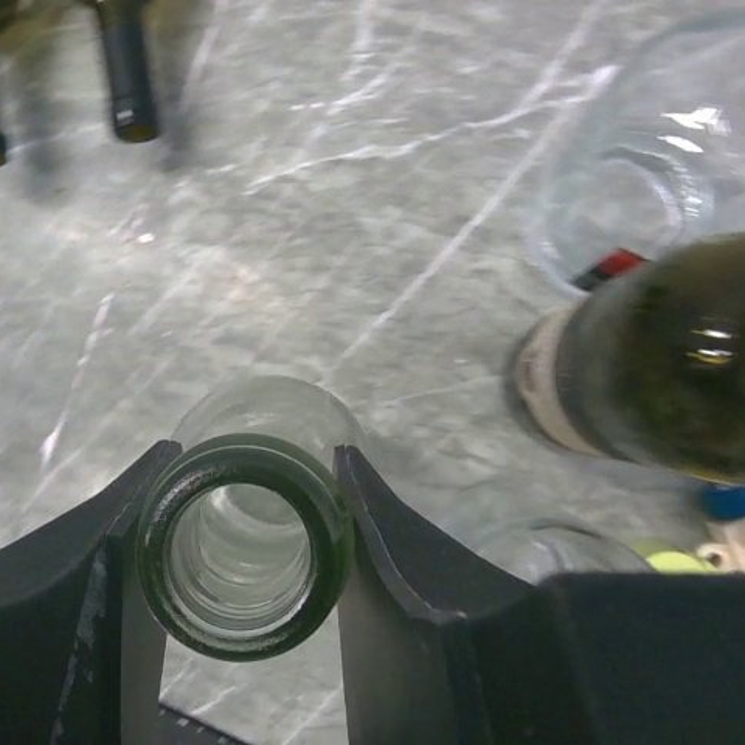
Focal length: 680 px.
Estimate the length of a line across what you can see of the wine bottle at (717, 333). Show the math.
Real span ≈ 7.0 cm
Edge pixels: (717, 236), (717, 480)
Apparent span = 480 - 236 = 244 px
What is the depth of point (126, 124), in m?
0.37
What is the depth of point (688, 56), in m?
0.24
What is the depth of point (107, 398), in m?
0.41
